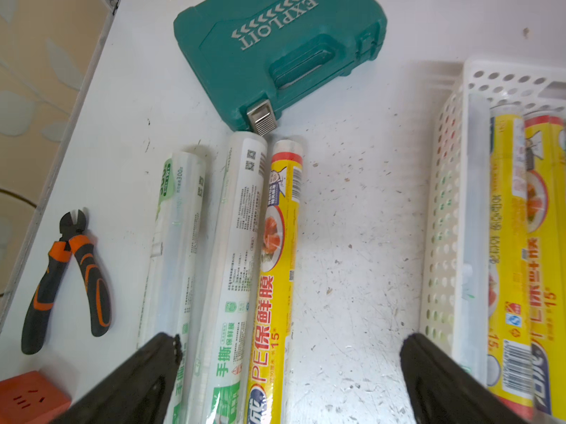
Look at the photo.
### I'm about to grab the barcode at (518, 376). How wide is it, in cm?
2.5 cm.

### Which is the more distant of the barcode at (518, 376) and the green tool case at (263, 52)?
The green tool case.

